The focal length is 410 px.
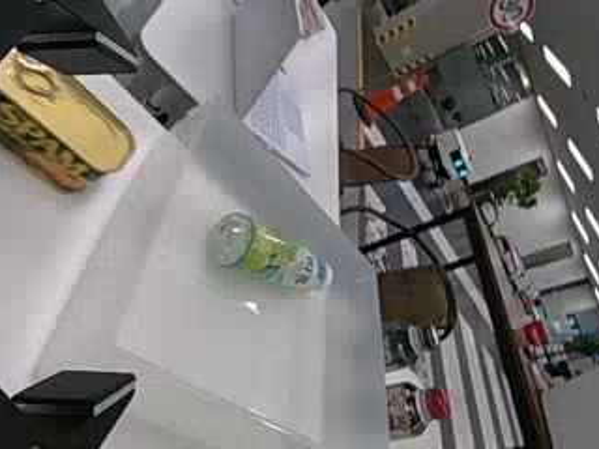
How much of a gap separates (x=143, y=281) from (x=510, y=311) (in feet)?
4.317

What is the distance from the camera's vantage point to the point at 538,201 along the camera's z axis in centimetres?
874.0

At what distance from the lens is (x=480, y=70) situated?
340.27 inches

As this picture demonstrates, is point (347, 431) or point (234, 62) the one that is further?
point (234, 62)

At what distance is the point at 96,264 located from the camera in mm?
305

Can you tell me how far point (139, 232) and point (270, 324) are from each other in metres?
0.234

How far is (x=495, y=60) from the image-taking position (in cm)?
848.5

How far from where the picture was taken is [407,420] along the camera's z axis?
0.476m

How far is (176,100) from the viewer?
2.413 feet

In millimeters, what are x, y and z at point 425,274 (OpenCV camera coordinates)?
(540, 212, 1693)

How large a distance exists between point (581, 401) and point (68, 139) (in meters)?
1.285

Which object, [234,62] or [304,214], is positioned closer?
[304,214]

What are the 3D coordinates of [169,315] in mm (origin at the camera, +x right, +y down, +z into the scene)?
(-113, 80, 366)

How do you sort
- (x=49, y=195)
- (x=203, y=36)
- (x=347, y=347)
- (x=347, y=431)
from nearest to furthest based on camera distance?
(x=49, y=195) < (x=347, y=431) < (x=347, y=347) < (x=203, y=36)

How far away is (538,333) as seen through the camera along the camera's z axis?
121.5cm

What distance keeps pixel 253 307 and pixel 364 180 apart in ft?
5.264

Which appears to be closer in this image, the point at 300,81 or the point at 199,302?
the point at 199,302

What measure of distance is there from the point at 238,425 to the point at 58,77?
0.924 ft

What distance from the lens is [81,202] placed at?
0.338 m

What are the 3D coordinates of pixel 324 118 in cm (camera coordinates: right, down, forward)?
(7.7, -31.7, 121.0)

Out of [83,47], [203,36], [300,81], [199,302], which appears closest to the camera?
[83,47]

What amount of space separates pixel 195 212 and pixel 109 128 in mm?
138

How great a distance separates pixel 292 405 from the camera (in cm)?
45.8
